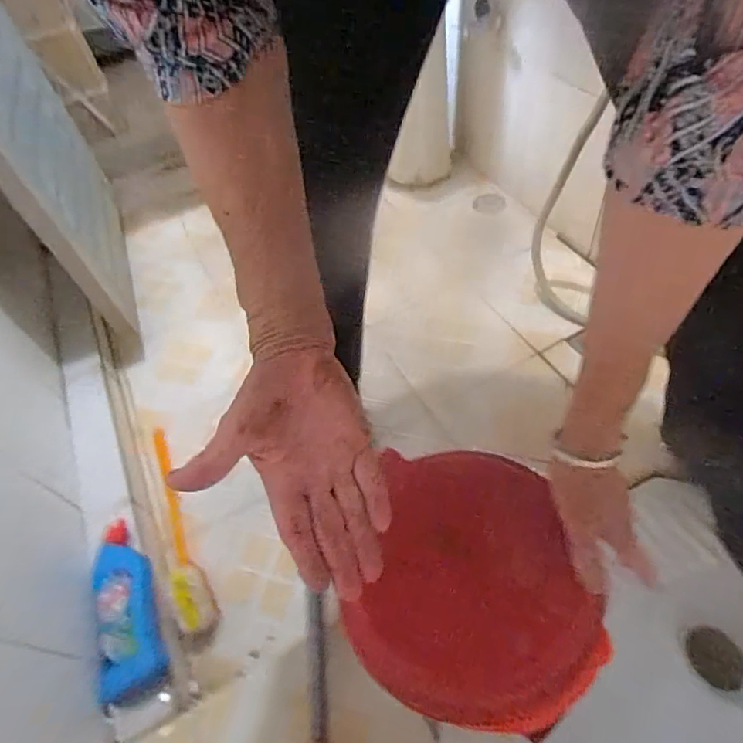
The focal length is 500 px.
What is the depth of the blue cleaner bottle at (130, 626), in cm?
72.2
